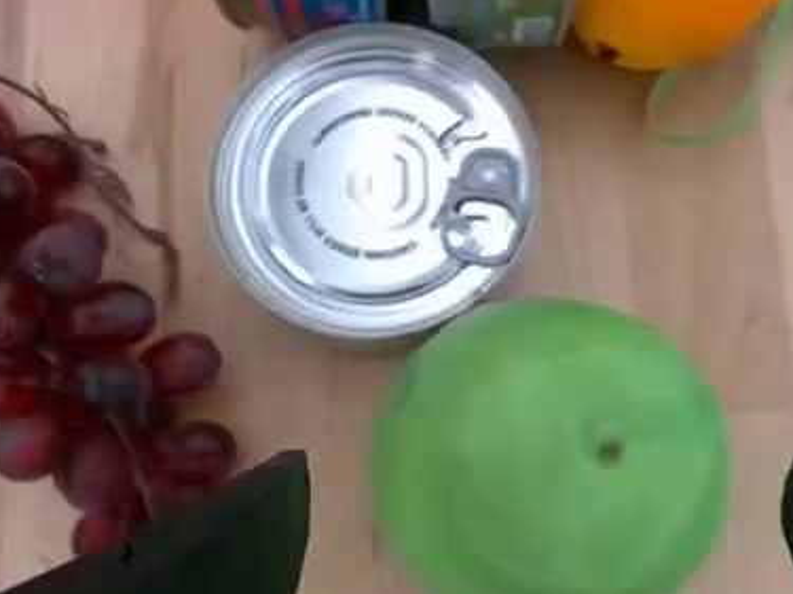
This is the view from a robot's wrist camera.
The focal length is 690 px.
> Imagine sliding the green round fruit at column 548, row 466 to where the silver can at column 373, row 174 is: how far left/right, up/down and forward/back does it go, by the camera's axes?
4.0 cm to the left, 6.8 cm up and 4.4 cm forward.
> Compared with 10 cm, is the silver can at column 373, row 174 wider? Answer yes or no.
No.
